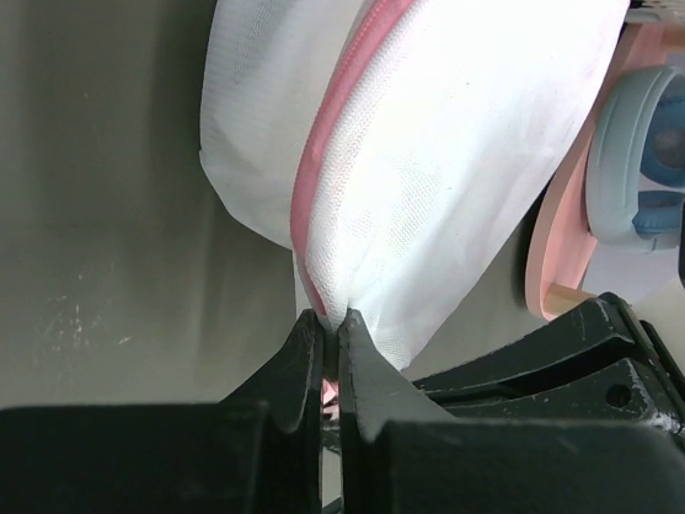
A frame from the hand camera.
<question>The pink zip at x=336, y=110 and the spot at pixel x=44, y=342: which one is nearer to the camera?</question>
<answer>The pink zip at x=336, y=110</answer>
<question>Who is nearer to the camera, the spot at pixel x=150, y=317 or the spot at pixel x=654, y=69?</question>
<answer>The spot at pixel x=150, y=317</answer>
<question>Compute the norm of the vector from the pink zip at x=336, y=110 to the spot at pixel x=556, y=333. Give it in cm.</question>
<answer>12.7 centimeters</answer>
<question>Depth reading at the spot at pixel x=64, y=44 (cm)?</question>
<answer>13.4 centimeters</answer>
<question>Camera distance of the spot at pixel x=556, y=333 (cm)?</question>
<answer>18.3 centimeters</answer>
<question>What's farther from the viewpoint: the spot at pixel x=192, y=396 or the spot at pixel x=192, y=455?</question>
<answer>The spot at pixel x=192, y=396</answer>
